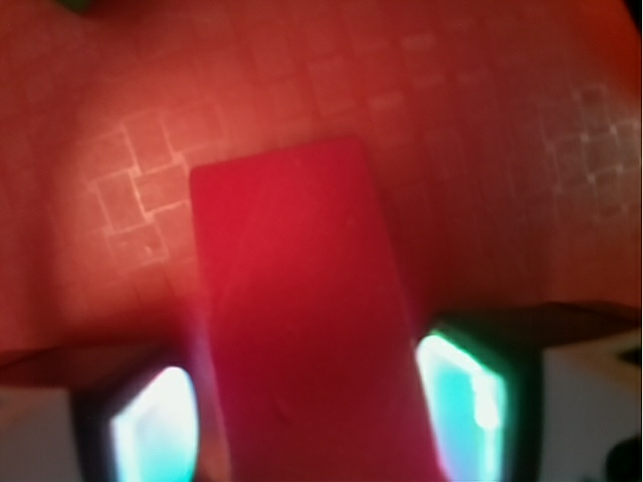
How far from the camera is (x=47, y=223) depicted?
0.189 ft

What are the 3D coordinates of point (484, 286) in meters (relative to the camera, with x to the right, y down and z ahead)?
(0.034, 0.008, 0.062)

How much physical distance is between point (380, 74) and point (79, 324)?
0.071 m

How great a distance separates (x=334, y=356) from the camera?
2.07 inches

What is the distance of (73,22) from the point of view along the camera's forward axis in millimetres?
53

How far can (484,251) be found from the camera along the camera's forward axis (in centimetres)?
6.1

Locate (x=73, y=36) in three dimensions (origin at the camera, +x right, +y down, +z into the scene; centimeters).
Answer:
(-4.1, -3.7, 5.3)

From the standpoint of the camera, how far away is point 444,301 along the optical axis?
0.203 ft

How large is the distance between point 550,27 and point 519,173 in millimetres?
28

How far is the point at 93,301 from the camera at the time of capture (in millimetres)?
60

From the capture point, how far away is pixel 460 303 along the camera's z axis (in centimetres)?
6.2

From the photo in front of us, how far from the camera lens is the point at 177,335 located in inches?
2.42

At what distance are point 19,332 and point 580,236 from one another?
11.2 centimetres

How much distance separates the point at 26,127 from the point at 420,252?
75mm

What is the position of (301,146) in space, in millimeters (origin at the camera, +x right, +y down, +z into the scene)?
(-1, -16, 54)

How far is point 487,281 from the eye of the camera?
6.1 centimetres

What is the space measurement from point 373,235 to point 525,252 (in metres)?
0.032

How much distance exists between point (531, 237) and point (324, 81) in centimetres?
4.8
